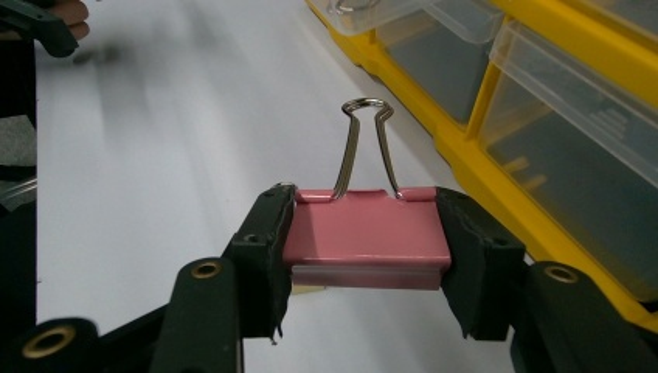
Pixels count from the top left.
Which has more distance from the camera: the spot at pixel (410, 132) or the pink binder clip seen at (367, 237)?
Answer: The spot at pixel (410, 132).
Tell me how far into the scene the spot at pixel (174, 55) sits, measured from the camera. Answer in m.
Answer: Approximately 0.347 metres.
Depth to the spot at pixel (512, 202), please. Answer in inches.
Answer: Approximately 7.3 inches.
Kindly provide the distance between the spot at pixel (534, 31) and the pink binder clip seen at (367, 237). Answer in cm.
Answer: Approximately 11.8 centimetres.
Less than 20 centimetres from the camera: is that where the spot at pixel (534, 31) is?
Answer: Yep.
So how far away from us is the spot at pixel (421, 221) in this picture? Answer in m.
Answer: Approximately 0.081 metres.
